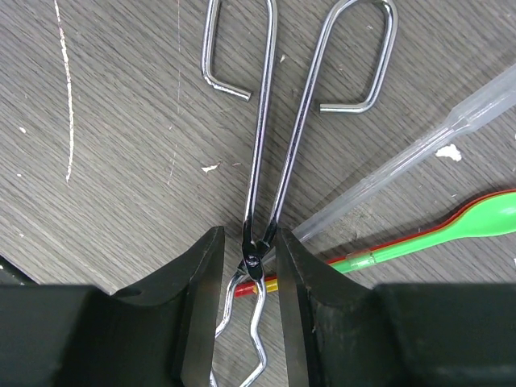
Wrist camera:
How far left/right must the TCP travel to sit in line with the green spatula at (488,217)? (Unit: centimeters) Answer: 10.3 right
